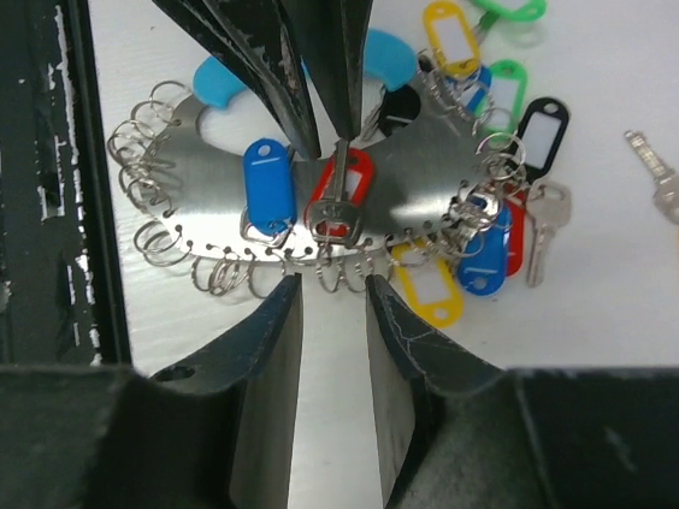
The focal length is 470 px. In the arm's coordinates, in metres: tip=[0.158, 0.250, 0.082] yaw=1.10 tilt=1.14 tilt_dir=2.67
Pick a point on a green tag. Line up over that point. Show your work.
Green tag: pixel (518, 5)
Spot straight below the gripper: (334, 305)
Offset right in the image ≈ 0.098 m
Offset up in the image ≈ 0.156 m
Image right, in the arm's axes = (cos(yaw), sin(yaw)) = (cos(1.10), sin(1.10)) = (0.454, 0.891)
Image up, in the arm's axes = (-sin(yaw), cos(yaw)) = (-0.891, 0.454)
Move = offset right × image right + offset up × image up = 0.098 × (0.454, 0.891) + 0.156 × (-0.891, 0.454) = (-0.095, 0.158) m
Target = tip + move = (0.158, 0.250) + (-0.095, 0.158) = (0.063, 0.408) m
Length of the move = √((-0.095)² + 0.158²) = 0.184 m
Lined up before the move (within 0.02 m)? 0.184 ≥ 0.02, so no
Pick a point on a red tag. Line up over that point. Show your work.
Red tag: pixel (515, 203)
Spot straight below the gripper: (334, 305)
Offset right in the image ≈ 0.089 m
Offset up in the image ≈ 0.048 m
Image right, in the arm's axes = (cos(yaw), sin(yaw)) = (cos(1.10), sin(1.10)) = (0.454, 0.891)
Image up, in the arm's axes = (-sin(yaw), cos(yaw)) = (-0.891, 0.454)
Move = offset right × image right + offset up × image up = 0.089 × (0.454, 0.891) + 0.048 × (-0.891, 0.454) = (-0.002, 0.101) m
Target = tip + move = (0.158, 0.250) + (-0.002, 0.101) = (0.156, 0.351) m
Length of the move = √((-0.002)² + 0.101²) = 0.101 m
Lined up before the move (within 0.02 m)? 0.101 ≥ 0.02, so no
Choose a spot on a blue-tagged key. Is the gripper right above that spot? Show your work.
Blue-tagged key: pixel (480, 273)
Spot straight below the gripper: (334, 305)
Offset right in the image ≈ 0.068 m
Offset up in the image ≈ 0.013 m
Image right, in the arm's axes = (cos(yaw), sin(yaw)) = (cos(1.10), sin(1.10)) = (0.454, 0.891)
Image up, in the arm's axes = (-sin(yaw), cos(yaw)) = (-0.891, 0.454)
Move = offset right × image right + offset up × image up = 0.068 × (0.454, 0.891) + 0.013 × (-0.891, 0.454) = (0.019, 0.066) m
Target = tip + move = (0.158, 0.250) + (0.019, 0.066) = (0.177, 0.316) m
Length of the move = √(0.019² + 0.066²) = 0.069 m
Lined up (within 0.02 m)? 0.069 ≥ 0.02, so no
